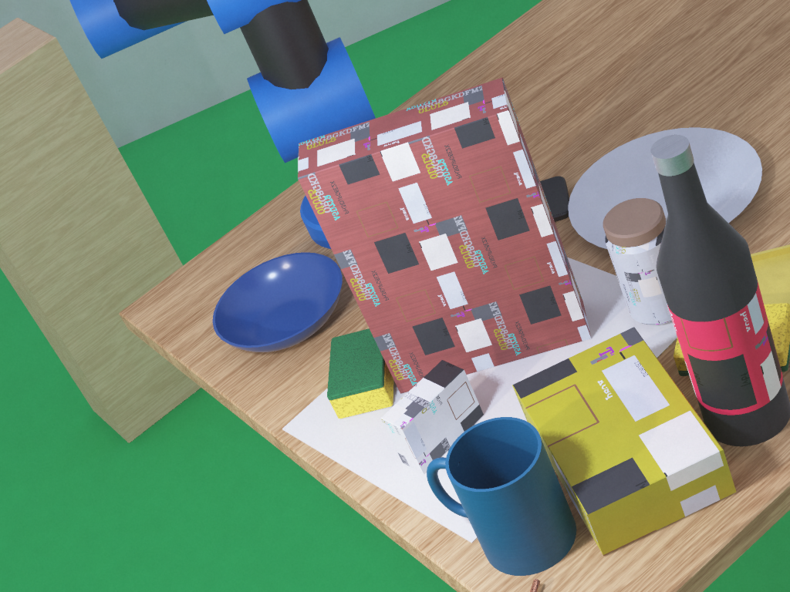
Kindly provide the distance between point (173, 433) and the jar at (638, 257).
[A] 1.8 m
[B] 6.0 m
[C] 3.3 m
A
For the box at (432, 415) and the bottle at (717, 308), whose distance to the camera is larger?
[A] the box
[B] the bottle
A
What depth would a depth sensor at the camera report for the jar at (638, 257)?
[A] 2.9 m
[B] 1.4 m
B
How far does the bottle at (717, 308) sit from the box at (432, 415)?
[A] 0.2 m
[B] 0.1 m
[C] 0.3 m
C
